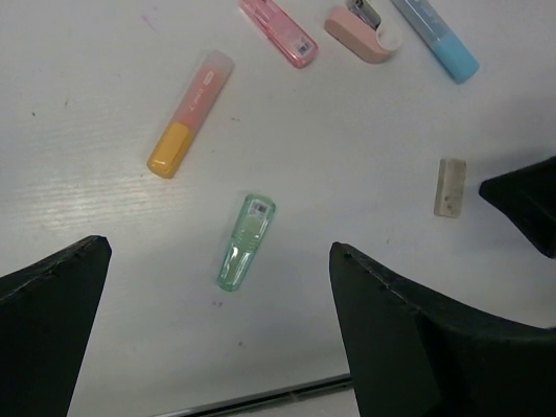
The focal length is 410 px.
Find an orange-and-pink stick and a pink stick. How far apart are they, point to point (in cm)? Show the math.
Orange-and-pink stick: pixel (189, 115), depth ~ 34.2 cm
Pink stick: pixel (277, 27), depth ~ 35.7 cm
Offset in the image plane ~ 11.0 cm
Depth offset = 35.7 - 34.2 = 1.5 cm
Distance = sqrt(offset in the image plane**2 + depth offset**2) = sqrt(11.0**2 + 1.5**2) = 11.1 cm
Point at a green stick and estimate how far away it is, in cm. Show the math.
Location: (246, 242)
Opposite edges: (224, 290), (263, 196)
Size in the image = sqrt((263 - 224)**2 + (290 - 196)**2) = 102 px
Physical size ~ 8.6 cm
Distance from the camera = focal length * physical size / size in the image = 410 * 8.6 / 102 = 34.6 cm
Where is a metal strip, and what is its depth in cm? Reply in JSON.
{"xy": [450, 188], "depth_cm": 37.7}
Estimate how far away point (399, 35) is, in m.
0.356
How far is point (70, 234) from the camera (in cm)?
33.8
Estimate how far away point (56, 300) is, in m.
0.110
